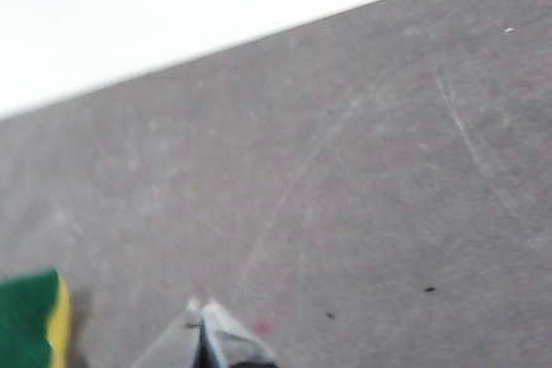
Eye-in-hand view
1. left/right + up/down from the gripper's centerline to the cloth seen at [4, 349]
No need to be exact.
107 mm left, 111 mm down.
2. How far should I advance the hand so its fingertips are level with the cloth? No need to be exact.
148 mm.
